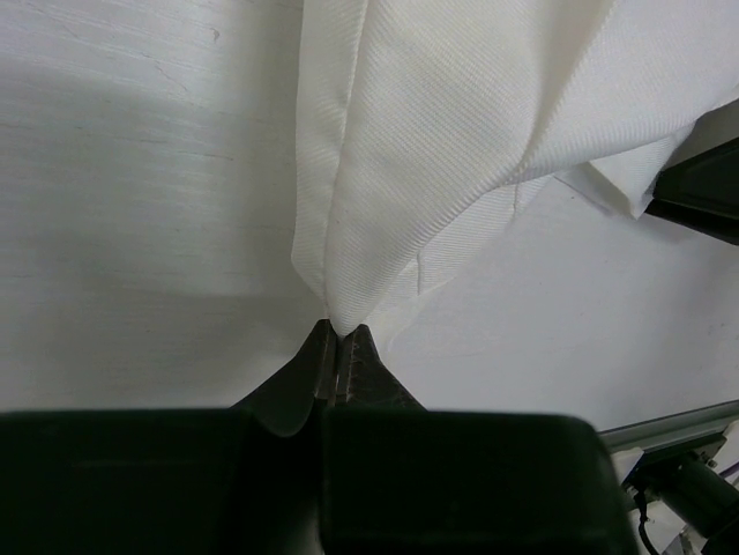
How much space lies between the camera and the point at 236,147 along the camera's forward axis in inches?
5.55

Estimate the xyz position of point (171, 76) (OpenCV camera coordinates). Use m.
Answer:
(-0.052, -0.057, 0.124)

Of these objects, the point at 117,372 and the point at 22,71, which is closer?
the point at 22,71

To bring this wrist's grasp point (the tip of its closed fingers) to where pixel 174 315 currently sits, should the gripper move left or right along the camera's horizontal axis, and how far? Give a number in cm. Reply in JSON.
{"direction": "left", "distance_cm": 6.0}

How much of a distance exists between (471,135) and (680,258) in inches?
9.52

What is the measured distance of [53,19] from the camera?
0.354 ft

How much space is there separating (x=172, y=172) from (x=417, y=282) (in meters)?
0.101

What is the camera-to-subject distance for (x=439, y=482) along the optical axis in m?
0.031

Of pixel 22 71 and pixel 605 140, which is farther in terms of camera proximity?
pixel 605 140

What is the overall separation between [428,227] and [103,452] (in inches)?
4.67

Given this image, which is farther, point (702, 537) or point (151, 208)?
point (702, 537)

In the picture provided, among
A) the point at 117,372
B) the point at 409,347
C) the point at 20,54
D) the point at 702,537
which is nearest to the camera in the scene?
the point at 20,54

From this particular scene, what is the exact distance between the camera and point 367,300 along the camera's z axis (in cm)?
14.2

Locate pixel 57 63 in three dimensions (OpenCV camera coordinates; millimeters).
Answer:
(-76, -55, 112)

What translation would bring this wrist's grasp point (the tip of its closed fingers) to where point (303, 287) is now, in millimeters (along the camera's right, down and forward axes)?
(-17, -15, 28)

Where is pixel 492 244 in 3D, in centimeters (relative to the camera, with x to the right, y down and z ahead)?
(6.1, -1.7, 21.0)

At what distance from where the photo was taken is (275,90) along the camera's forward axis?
138mm

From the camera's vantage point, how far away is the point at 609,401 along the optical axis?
35.9 cm

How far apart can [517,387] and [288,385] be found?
0.752ft

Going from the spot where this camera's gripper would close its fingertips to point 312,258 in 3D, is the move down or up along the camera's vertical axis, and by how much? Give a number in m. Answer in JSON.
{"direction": "up", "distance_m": 0.025}

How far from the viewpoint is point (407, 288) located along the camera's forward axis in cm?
18.6

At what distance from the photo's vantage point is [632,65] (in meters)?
0.160

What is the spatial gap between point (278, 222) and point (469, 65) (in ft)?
0.259

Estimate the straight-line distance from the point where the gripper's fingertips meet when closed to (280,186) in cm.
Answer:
5.4

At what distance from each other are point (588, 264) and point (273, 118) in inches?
7.66

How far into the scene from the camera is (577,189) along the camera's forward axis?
0.216 m

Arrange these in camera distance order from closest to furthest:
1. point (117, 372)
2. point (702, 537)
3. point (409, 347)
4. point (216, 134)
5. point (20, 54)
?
point (20, 54) < point (216, 134) < point (117, 372) < point (409, 347) < point (702, 537)
